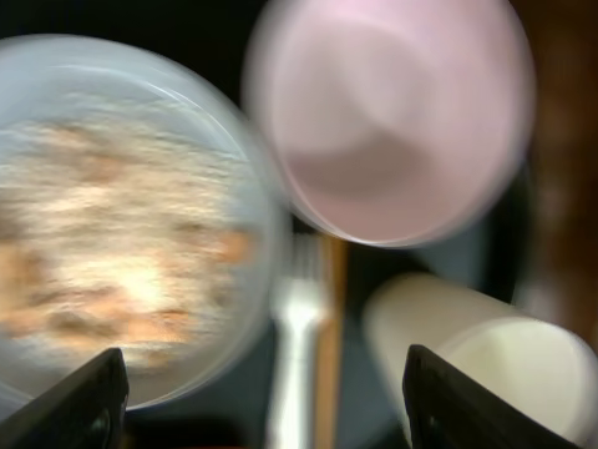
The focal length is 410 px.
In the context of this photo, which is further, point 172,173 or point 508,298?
point 508,298

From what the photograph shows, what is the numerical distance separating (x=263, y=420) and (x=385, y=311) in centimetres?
10.4

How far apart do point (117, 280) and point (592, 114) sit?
283mm

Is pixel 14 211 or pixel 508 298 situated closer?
pixel 14 211

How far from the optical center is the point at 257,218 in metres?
0.212

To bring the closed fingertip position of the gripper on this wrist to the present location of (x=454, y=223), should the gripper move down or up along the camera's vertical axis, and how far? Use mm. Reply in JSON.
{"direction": "up", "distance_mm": 34}

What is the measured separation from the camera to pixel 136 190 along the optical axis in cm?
19.3

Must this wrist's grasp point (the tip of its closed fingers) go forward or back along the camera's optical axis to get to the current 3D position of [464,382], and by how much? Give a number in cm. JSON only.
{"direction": "back", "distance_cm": 2.0}

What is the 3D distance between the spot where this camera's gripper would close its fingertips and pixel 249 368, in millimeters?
157

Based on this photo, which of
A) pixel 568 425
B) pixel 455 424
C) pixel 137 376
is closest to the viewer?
pixel 455 424

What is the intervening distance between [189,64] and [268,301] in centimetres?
12.9

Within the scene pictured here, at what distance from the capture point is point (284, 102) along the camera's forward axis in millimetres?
197

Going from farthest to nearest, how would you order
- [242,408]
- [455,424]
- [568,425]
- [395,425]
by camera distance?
[395,425] > [242,408] > [568,425] > [455,424]

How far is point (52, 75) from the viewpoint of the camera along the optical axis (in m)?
0.179

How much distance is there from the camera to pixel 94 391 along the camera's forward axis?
7.5cm

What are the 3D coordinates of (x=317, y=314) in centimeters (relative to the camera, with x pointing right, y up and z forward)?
(1.0, -5.1, 23.2)

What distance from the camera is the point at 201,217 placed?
20.8cm

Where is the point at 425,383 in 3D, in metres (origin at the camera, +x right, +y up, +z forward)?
(0.026, -0.033, 0.085)

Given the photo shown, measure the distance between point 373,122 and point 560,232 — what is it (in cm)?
14.5

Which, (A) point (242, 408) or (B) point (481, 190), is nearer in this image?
(B) point (481, 190)

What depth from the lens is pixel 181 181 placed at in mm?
202

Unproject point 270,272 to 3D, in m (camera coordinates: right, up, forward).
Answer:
(-0.015, -0.025, 0.215)

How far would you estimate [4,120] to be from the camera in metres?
0.182

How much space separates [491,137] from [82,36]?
199mm

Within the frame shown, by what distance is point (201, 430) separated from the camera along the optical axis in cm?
24.4

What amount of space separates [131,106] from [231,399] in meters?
0.177

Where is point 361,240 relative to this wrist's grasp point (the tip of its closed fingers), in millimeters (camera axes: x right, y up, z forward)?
(35, 27, 80)
